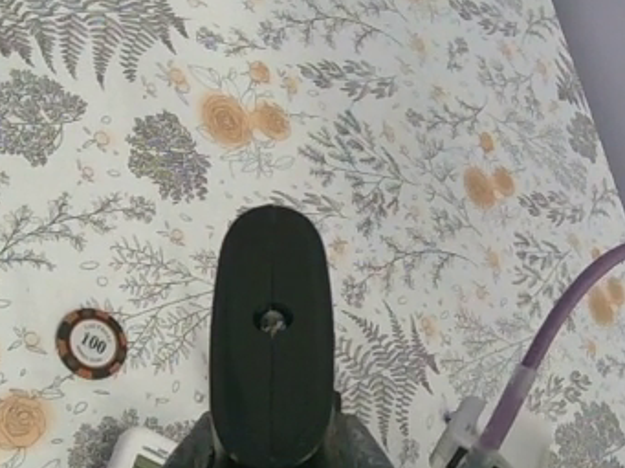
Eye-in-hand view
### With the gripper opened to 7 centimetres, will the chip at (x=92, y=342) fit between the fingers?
yes

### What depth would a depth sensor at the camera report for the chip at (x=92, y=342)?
From where the picture was taken, the chip at (x=92, y=342) is about 42.9 centimetres away.

